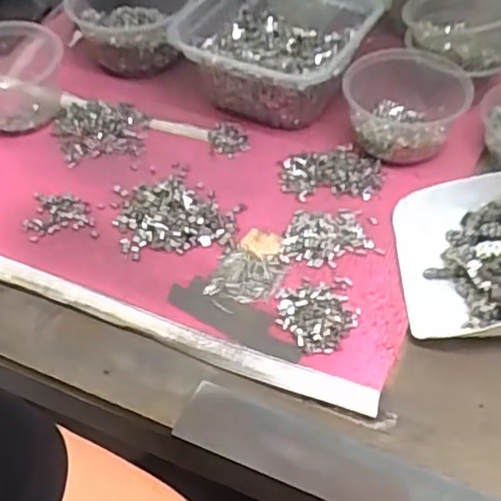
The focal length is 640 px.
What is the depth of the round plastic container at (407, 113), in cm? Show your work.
Endpoints: (343, 94), (473, 94)
True size ≈ 12.4 cm
Apparent size = 473 - 343 = 130 px
Depth = focal length × true size / apparent size = 640 × 12.4 / 130 = 61.0 cm
